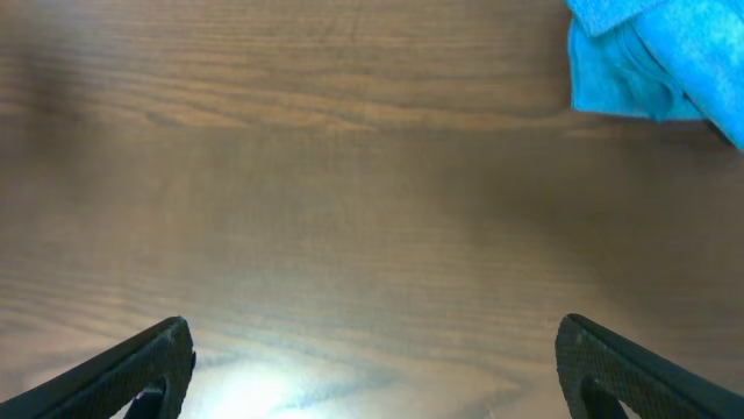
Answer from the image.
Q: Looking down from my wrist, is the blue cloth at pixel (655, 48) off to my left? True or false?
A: False.
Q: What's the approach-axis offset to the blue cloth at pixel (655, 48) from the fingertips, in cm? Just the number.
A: 20.7
